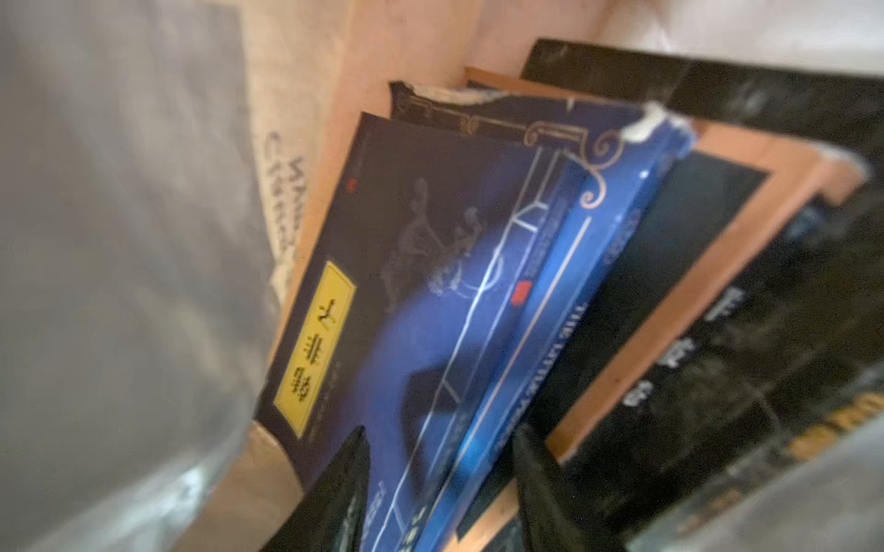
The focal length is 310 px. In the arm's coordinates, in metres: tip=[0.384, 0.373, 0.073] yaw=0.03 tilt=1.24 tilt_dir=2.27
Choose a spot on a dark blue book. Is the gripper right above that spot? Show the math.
Dark blue book: pixel (421, 267)
Going straight down, the gripper lands at: (443, 446)
Error right in the image ≈ -0.001 m
Error up in the image ≈ 0.055 m
Image right, in the arm's axes = (cos(yaw), sin(yaw)) = (cos(0.03), sin(0.03)) = (1.000, 0.030)
Image up, in the arm's axes = (-sin(yaw), cos(yaw)) = (-0.030, 1.000)
Move = error right × image right + error up × image up = -0.001 × (1.000, 0.030) + 0.055 × (-0.030, 1.000) = (-0.003, 0.055) m
New position = tip + move = (0.384, 0.373) + (-0.003, 0.055) = (0.381, 0.428) m
Length of the move = √((-0.003)² + 0.055²) = 0.055 m
Lined up (within 0.02 m)? 0.055 ≥ 0.02, so no
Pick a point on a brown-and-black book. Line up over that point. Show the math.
Brown-and-black book: pixel (708, 248)
Going straight down, the gripper lands at: (443, 446)
Error right in the image ≈ 0.067 m
Error up in the image ≈ 0.042 m
Image right, in the arm's axes = (cos(yaw), sin(yaw)) = (cos(0.03), sin(0.03)) = (1.000, 0.030)
Image up, in the arm's axes = (-sin(yaw), cos(yaw)) = (-0.030, 1.000)
Move = error right × image right + error up × image up = 0.067 × (1.000, 0.030) + 0.042 × (-0.030, 1.000) = (0.066, 0.044) m
New position = tip + move = (0.384, 0.373) + (0.066, 0.044) = (0.450, 0.417) m
Length of the move = √(0.066² + 0.044²) = 0.079 m
Lined up to begin with (within 0.02 m)? 0.079 ≥ 0.02, so no
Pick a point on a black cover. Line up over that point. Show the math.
Black cover: pixel (789, 109)
Going straight down, the gripper lands at: (443, 446)
Error right in the image ≈ 0.084 m
Error up in the image ≈ 0.073 m
Image right, in the arm's axes = (cos(yaw), sin(yaw)) = (cos(0.03), sin(0.03)) = (1.000, 0.030)
Image up, in the arm's axes = (-sin(yaw), cos(yaw)) = (-0.030, 1.000)
Move = error right × image right + error up × image up = 0.084 × (1.000, 0.030) + 0.073 × (-0.030, 1.000) = (0.082, 0.076) m
New position = tip + move = (0.384, 0.373) + (0.082, 0.076) = (0.466, 0.449) m
Length of the move = √(0.082² + 0.076²) = 0.112 m
Lined up to begin with (within 0.02 m)? 0.112 ≥ 0.02, so no
